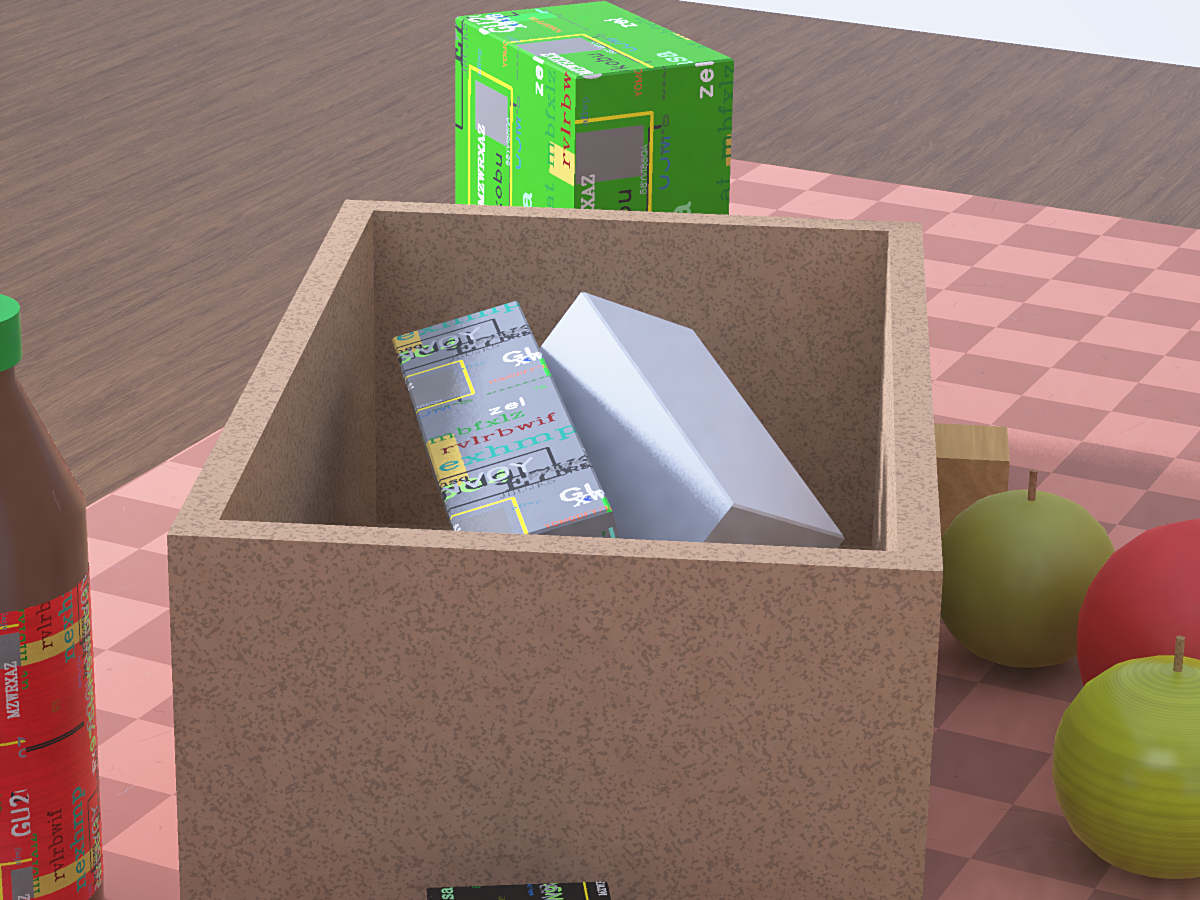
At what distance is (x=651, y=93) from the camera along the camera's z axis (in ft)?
3.645

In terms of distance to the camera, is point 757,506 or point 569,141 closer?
point 757,506

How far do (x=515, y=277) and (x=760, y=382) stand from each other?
0.093 meters

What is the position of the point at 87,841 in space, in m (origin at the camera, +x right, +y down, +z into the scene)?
(-0.137, 0.105, 0.831)

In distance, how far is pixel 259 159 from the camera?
4773mm

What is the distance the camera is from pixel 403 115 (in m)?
5.023

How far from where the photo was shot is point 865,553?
0.800m

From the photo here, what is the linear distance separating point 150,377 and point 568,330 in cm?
294.1

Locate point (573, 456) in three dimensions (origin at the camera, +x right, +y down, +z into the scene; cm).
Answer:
(-0.8, 0.2, 89.8)

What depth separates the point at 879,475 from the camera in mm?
1035

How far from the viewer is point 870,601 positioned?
2.607 ft

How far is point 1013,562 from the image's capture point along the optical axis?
0.987m

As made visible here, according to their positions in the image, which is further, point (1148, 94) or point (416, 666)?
point (1148, 94)

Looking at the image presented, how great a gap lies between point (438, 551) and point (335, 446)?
21.6cm

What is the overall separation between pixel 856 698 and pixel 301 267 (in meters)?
3.525

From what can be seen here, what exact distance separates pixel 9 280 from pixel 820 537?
339.2 cm

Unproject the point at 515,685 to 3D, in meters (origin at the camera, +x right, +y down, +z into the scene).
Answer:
(-0.022, 0.062, 0.811)

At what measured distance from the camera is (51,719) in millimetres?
807

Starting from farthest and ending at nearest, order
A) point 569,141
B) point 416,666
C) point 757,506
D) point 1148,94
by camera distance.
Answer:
point 1148,94, point 569,141, point 757,506, point 416,666

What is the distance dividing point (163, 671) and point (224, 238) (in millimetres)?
3438

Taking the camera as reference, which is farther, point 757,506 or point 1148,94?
point 1148,94

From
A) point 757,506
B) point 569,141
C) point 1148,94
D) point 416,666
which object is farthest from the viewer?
point 1148,94

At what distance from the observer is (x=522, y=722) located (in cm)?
81.5
